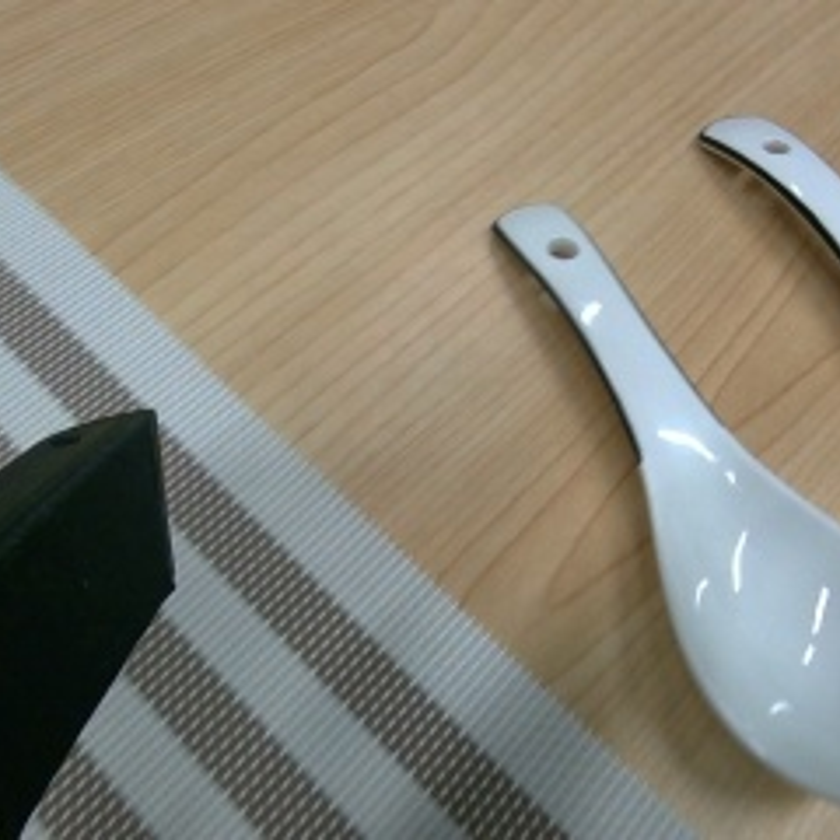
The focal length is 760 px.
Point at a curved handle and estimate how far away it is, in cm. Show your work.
Location: (663, 407)
Edge pixels: (586, 346), (638, 310)
Span in pixels = √((638 - 586)² + (346 - 310)²) = 63 px
Actual span ≈ 1.3 cm
Distance = focal length × actual span / span in pixels = 760 × 1.3 / 63 = 15.7 cm
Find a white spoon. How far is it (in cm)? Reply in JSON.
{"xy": [831, 698], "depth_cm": 12.5}
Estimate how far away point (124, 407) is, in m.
0.153
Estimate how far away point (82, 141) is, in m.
0.183
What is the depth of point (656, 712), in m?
0.132
